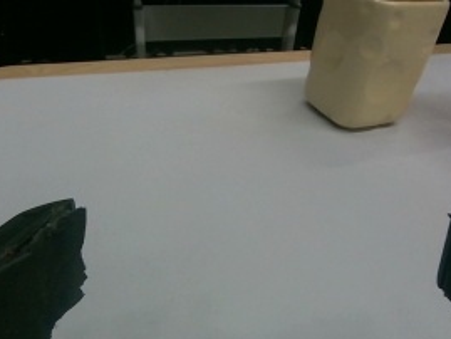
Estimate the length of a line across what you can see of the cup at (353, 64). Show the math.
Physical size ≈ 9.9 cm
Edge pixels: (311, 64), (425, 64)
Size in pixels = 425 − 311 = 114 px
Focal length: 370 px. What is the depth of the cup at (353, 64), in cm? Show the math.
Depth = focal length × physical size / size in pixels = 370 × 9.9 / 114 = 32.1 cm
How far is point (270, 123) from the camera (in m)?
0.345
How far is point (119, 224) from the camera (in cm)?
22.7
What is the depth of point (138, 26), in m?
1.575
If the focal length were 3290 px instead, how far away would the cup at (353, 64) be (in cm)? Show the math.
Depth = focal length × physical size / size in pixels = 3290 × 9.9 / 114 = 285.7 cm
